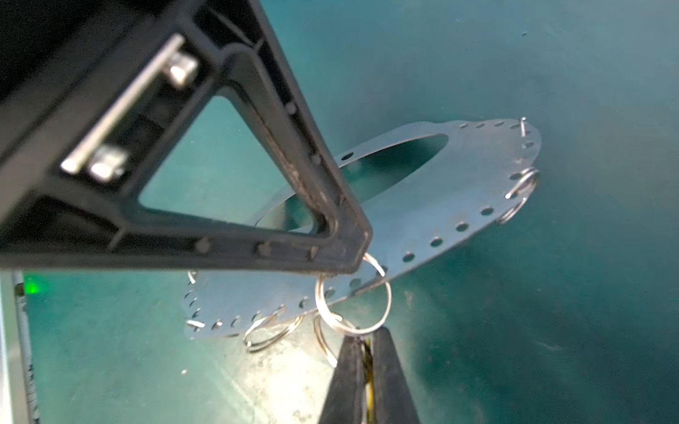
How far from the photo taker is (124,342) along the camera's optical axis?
221mm

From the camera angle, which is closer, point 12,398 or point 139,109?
point 139,109

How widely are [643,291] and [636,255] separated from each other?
0.049 feet

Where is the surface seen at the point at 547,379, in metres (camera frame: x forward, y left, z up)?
(0.139, -0.091, -0.067)

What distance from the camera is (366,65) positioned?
22.0 centimetres

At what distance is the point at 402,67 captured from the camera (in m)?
0.209

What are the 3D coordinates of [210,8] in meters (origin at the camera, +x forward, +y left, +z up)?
(0.061, 0.027, 0.040)

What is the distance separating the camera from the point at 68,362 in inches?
9.13

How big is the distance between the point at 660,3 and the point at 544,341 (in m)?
0.202

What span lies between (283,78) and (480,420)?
15.5cm

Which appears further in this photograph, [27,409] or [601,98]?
[27,409]

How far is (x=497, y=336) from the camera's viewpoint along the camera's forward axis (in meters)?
0.149

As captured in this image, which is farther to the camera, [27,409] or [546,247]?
[27,409]

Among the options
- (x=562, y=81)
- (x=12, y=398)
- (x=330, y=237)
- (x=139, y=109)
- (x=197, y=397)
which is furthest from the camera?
(x=12, y=398)

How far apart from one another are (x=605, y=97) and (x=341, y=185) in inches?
6.78

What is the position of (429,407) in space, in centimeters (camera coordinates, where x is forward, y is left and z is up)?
(15.2, -4.2, -8.2)

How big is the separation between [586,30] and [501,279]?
157 millimetres

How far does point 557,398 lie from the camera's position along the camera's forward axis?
13.6 cm

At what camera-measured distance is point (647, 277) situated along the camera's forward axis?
0.440ft

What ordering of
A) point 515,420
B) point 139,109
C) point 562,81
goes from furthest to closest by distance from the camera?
point 562,81
point 515,420
point 139,109

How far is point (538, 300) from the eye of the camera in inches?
5.78

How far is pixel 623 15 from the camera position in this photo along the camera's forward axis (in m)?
0.166

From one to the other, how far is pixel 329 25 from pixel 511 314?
0.234 m
